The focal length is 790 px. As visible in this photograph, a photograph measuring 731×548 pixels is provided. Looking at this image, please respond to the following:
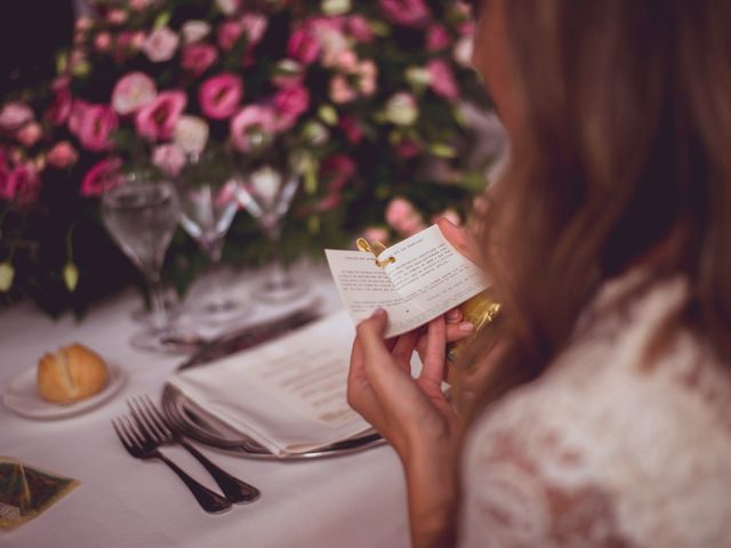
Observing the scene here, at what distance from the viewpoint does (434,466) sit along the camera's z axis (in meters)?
0.87

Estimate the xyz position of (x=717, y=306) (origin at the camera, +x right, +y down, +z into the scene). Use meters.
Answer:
(0.29, 0.03, 0.65)

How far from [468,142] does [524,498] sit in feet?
5.38

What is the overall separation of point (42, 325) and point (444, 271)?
92cm

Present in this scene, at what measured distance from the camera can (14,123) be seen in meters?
1.52

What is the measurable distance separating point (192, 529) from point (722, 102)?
2.45ft

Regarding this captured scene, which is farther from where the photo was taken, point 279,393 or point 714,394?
point 279,393

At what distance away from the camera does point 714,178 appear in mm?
638

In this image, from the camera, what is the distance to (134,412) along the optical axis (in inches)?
47.5

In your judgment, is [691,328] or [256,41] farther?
[256,41]

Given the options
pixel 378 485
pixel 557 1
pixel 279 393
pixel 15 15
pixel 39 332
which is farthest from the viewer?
pixel 15 15

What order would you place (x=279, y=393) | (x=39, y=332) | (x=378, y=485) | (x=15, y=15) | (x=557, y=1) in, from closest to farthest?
1. (x=557, y=1)
2. (x=378, y=485)
3. (x=279, y=393)
4. (x=39, y=332)
5. (x=15, y=15)

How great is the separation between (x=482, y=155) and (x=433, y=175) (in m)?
0.26

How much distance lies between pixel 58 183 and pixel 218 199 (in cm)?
32

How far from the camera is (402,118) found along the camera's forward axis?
183 centimetres

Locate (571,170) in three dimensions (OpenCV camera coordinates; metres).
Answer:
(0.18, -0.09, 0.68)

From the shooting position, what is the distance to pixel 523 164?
2.31 feet

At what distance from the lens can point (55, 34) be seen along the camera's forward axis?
257cm

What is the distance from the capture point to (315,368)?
4.30 feet

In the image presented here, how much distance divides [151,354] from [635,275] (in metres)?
1.00

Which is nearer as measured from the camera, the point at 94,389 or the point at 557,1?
the point at 557,1

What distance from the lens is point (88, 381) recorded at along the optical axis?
1.26 meters

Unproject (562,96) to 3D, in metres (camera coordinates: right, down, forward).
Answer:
(0.16, -0.15, 0.65)
